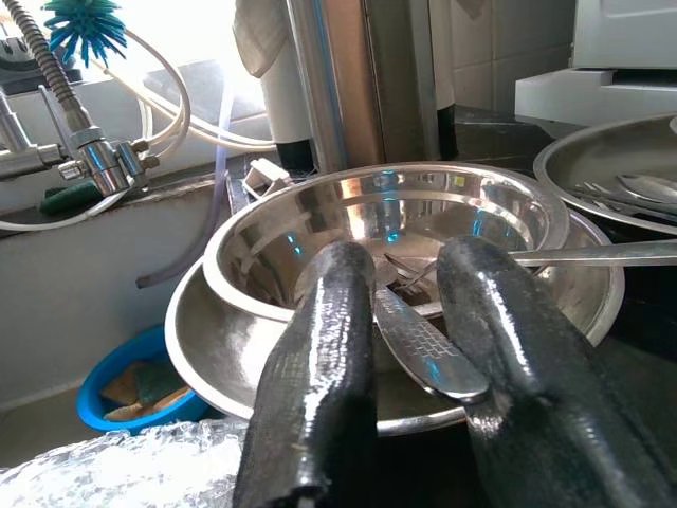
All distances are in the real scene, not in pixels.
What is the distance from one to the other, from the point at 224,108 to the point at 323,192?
33.2 cm

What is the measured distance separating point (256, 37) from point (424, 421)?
1.252ft

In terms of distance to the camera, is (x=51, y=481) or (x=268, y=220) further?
(x=268, y=220)

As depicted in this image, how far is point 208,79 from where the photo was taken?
1.663 ft

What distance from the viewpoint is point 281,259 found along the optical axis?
202 millimetres

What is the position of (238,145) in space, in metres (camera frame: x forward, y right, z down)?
(0.472, -0.113, -0.117)

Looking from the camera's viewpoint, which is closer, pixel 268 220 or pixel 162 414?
pixel 268 220

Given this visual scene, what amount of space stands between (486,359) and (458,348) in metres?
0.013

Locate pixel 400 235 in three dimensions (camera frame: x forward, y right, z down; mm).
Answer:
(213, 32, -6)

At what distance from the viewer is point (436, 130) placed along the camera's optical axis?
352 millimetres

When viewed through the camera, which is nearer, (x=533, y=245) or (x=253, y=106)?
(x=533, y=245)

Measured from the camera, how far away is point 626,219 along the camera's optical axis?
0.174m

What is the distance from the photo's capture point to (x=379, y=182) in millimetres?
219

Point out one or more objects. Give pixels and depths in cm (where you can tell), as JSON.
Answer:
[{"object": "wider steel dish", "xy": [189, 328], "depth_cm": 17.0}, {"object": "spoon", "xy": [423, 344]}]

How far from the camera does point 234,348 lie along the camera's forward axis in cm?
17.5

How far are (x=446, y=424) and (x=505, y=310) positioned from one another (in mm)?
48

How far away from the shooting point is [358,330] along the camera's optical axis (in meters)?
0.063

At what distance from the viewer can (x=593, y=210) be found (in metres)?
0.185
